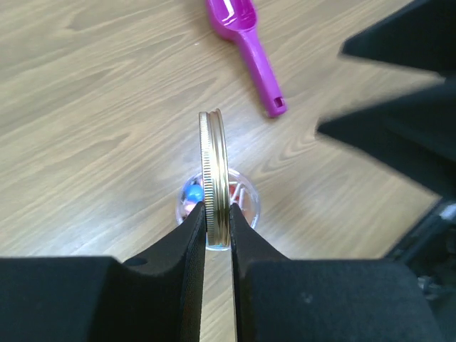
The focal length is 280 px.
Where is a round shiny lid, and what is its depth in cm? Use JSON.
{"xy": [214, 160], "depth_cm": 13.7}
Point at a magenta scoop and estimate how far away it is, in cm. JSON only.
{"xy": [231, 17], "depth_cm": 35.9}
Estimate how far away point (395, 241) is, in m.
0.383
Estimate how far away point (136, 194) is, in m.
0.315
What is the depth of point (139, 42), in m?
0.353
